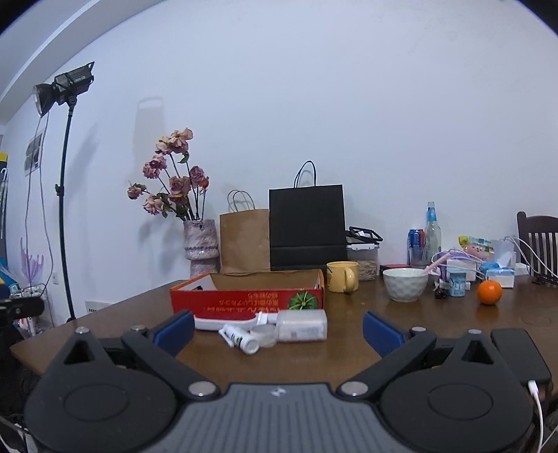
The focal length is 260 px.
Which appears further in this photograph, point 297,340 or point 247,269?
point 247,269

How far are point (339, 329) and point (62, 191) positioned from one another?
1.164 meters

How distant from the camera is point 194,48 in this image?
97.4 cm

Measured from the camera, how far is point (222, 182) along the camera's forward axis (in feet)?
3.306

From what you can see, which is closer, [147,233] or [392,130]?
[392,130]

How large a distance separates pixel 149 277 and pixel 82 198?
27.25 inches

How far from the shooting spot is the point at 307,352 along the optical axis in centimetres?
37.5

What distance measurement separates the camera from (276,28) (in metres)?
0.892

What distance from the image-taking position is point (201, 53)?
0.971 m

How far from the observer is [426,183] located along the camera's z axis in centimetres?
85.6

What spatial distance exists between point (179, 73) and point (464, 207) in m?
1.436

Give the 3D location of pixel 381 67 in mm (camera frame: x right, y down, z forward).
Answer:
(429, -780, 831)

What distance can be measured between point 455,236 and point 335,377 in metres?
0.860

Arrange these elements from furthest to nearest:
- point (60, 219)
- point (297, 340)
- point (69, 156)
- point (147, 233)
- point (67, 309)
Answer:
point (67, 309)
point (69, 156)
point (147, 233)
point (60, 219)
point (297, 340)

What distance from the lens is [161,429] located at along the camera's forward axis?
39mm

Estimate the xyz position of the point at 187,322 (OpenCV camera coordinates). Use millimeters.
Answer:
(-44, 34, 114)

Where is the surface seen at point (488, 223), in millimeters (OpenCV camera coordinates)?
(855, -114, 812)

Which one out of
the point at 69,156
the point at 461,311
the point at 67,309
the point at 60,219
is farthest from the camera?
the point at 67,309

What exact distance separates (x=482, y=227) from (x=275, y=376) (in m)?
1.008

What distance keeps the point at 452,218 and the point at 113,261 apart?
1588mm

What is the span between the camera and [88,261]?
1.203 metres

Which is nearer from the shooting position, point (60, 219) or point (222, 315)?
point (222, 315)

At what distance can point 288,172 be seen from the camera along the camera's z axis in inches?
37.61
